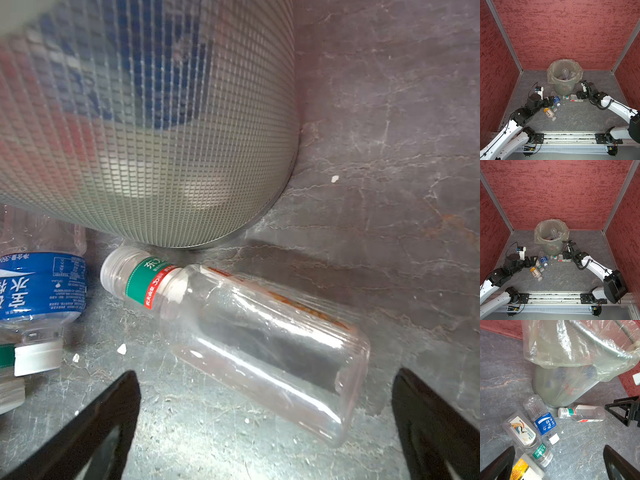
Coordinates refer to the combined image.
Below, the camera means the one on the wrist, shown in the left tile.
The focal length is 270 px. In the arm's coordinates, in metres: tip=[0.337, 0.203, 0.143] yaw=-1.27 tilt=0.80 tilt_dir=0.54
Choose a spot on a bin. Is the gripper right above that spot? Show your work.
Bin: pixel (131, 186)
Spot straight below the gripper: (299, 350)
Gap right in the image ≈ -0.068 m
Gap up in the image ≈ 0.084 m
Image right, in the arm's axes = (cos(yaw), sin(yaw)) = (cos(-1.27), sin(-1.27)) = (0.296, -0.955)
Image up, in the arm's axes = (-sin(yaw), cos(yaw)) = (0.955, 0.296)
Move = gap right × image right + gap up × image up = -0.068 × (0.296, -0.955) + 0.084 × (0.955, 0.296) = (0.060, 0.090) m
Target = tip + move = (0.337, 0.203) + (0.060, 0.090) = (0.397, 0.293) m
Distance to move = √(0.060² + 0.090²) = 0.108 m
Lined up (within 0.02 m)? 0.108 ≥ 0.02, so no
